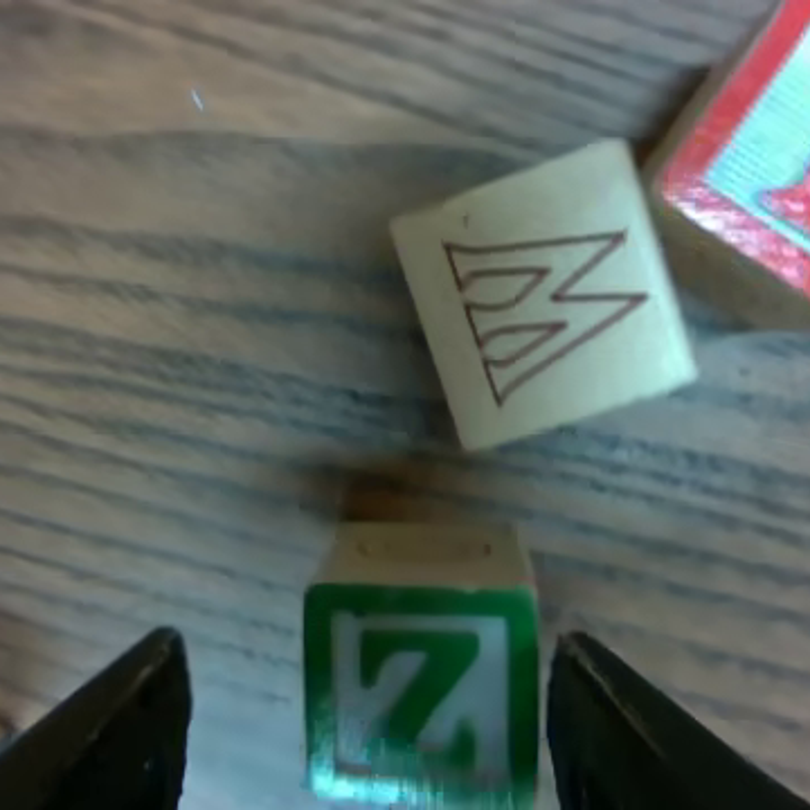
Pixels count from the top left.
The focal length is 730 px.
Q: If you cut the photo in half but wanted to keep the white block at pixel x=545, y=298, which half would you throw away, right or left? Return JSON.
A: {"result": "left"}
Q: If this photo were rotated 90 degrees counterclockwise, would the green block at pixel x=419, y=691 be below or above the white block at pixel x=545, y=298? Return JSON.
A: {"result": "below"}
Q: With y measured upward from the image's bottom edge, which of the green block at pixel x=419, y=691 or the white block at pixel x=545, y=298 comes first when sorting by y ascending? Return JSON.
A: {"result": "the green block"}
